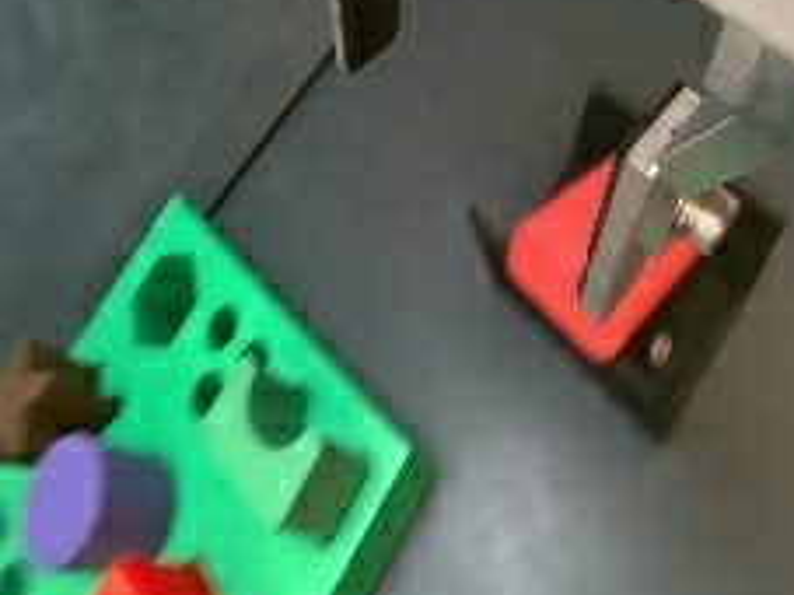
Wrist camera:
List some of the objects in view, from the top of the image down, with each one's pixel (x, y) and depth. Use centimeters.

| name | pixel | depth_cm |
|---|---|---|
| red block | [547, 257] | 25.6 |
| brown star block | [47, 397] | 30.2 |
| light green block | [257, 428] | 25.8 |
| purple cylinder | [92, 505] | 26.6 |

